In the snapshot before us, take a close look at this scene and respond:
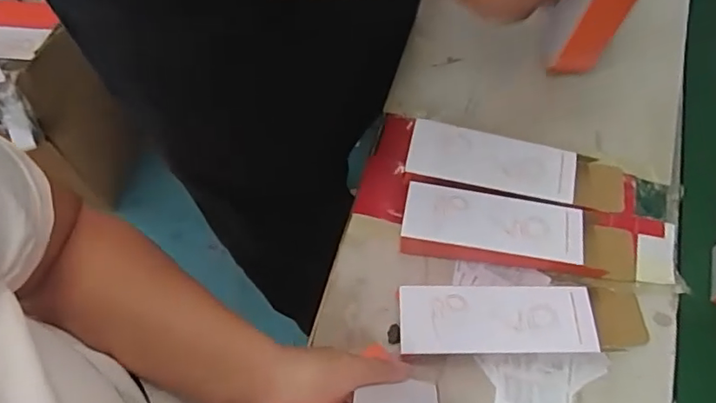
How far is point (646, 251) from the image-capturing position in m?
0.578

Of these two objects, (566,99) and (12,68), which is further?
(12,68)

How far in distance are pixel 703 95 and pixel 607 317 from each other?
60.8 centimetres

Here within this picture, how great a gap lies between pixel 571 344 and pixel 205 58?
440 mm

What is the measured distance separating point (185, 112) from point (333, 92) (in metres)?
0.164

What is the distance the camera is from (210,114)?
1.978 ft

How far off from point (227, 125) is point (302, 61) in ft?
0.379

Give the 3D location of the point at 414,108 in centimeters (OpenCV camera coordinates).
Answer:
(6.9, -11.5, 67.6)

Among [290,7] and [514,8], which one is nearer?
[514,8]

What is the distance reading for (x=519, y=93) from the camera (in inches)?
26.79

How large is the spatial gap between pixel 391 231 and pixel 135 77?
1.015ft

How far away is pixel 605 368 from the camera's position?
0.526 metres

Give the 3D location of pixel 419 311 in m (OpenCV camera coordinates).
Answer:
(0.056, 0.101, 0.504)

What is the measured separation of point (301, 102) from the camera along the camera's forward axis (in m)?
0.618

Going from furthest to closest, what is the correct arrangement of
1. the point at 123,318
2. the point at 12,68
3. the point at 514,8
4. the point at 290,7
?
1. the point at 12,68
2. the point at 290,7
3. the point at 514,8
4. the point at 123,318

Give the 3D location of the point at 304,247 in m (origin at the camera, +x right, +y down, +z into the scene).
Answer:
(-0.071, 0.061, 0.721)

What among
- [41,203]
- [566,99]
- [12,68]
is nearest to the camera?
[41,203]

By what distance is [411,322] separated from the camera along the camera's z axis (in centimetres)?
50.1

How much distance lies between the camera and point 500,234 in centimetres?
54.1

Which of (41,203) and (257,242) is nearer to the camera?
(41,203)

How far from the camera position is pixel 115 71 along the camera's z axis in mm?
551

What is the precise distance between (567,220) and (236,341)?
0.348 m

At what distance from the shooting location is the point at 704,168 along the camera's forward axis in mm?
916
